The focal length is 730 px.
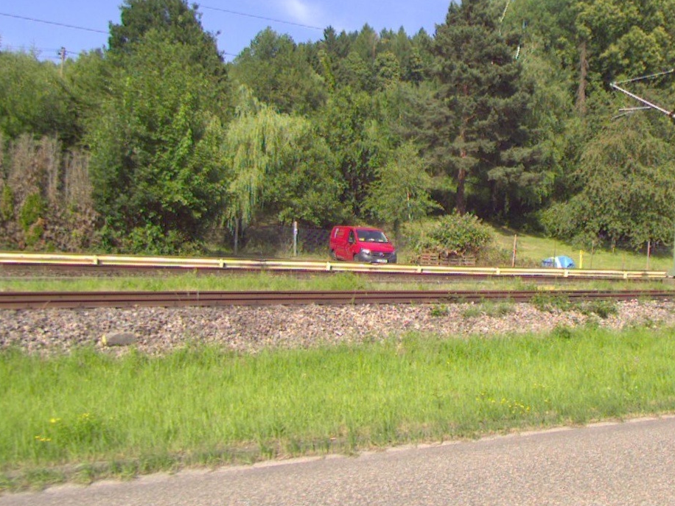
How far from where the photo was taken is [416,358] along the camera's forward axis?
10570 millimetres

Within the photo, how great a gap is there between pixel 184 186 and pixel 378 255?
31.2ft

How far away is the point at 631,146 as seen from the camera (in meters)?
53.9

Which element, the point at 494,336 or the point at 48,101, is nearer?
the point at 494,336

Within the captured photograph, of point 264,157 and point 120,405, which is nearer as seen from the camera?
point 120,405

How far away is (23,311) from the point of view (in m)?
9.95

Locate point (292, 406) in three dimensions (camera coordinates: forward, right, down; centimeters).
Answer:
(681, -42, 139)

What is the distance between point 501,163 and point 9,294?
4255 cm

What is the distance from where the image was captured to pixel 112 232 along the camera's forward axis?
27056 mm

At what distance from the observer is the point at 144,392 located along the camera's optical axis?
310 inches

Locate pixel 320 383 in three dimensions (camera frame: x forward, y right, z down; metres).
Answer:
(8.29, -0.19, 1.43)

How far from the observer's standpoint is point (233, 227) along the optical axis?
35868 mm

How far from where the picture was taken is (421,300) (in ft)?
43.1

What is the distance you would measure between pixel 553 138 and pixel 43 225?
44.3m

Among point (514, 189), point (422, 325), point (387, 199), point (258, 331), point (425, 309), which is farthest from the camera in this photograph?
point (514, 189)

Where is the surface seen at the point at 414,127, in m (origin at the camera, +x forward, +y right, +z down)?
(51.99, 5.58, -8.66)

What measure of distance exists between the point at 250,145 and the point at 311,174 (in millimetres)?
3618

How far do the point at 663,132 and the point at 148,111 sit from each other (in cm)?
5154

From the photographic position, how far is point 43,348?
8.92 metres

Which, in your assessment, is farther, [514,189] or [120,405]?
[514,189]

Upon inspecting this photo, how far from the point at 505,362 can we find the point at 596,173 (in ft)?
154

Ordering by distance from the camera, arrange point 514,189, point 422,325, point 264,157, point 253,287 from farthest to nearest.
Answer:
1. point 514,189
2. point 264,157
3. point 253,287
4. point 422,325

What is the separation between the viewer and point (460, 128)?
181ft
